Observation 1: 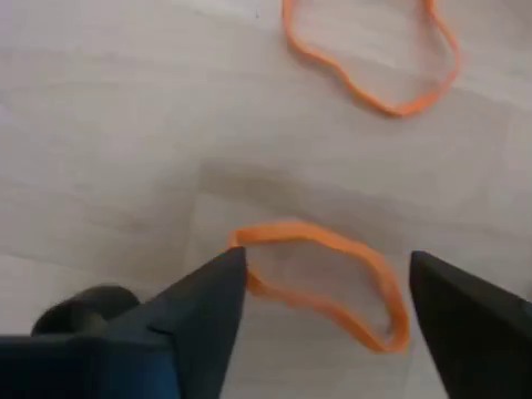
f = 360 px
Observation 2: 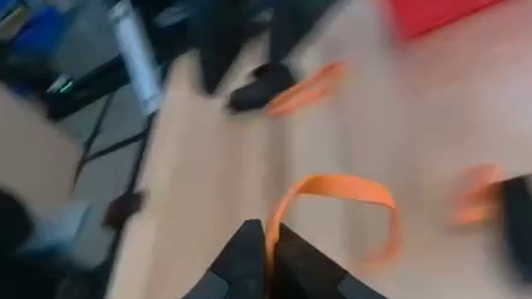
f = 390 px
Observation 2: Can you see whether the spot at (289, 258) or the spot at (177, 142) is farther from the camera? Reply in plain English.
It's the spot at (177, 142).

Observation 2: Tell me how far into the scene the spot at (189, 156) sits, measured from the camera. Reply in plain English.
Somewhere near 41.2 cm.

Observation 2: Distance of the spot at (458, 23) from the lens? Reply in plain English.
Close to 33.9 cm.

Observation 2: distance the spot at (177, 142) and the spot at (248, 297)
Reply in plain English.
39.2 cm

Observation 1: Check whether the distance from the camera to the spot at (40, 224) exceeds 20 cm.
no

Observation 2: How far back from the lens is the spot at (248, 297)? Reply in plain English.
The depth is 6.3 cm.

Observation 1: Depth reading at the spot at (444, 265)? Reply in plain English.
Looks like 9.0 cm.

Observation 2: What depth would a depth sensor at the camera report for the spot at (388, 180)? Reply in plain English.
It's 27.6 cm away.

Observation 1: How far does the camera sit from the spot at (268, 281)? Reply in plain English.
Looks like 12.8 cm.

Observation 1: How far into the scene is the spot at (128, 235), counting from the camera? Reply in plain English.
Roughly 12.5 cm from the viewpoint.

